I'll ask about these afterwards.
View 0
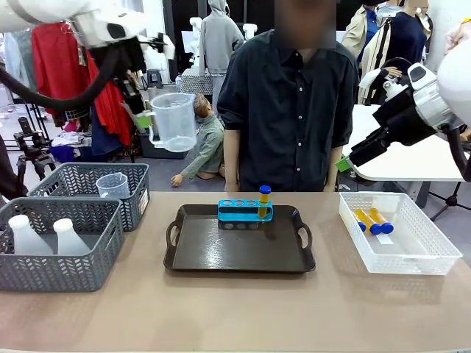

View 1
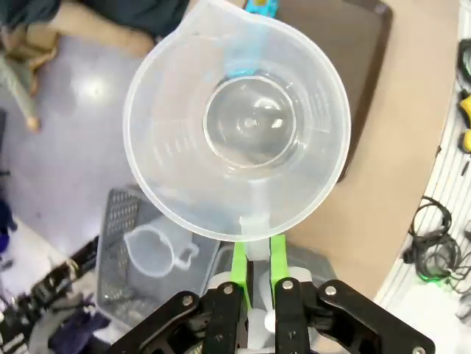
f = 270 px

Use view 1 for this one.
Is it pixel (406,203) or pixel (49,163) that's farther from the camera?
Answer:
Pixel (49,163)
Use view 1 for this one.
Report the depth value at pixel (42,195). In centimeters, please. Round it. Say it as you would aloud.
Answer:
One hundred eighty centimetres
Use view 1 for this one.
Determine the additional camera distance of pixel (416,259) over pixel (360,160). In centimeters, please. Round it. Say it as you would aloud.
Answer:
Ten centimetres
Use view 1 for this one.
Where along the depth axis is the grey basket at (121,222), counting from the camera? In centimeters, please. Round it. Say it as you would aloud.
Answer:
Fifty-two centimetres
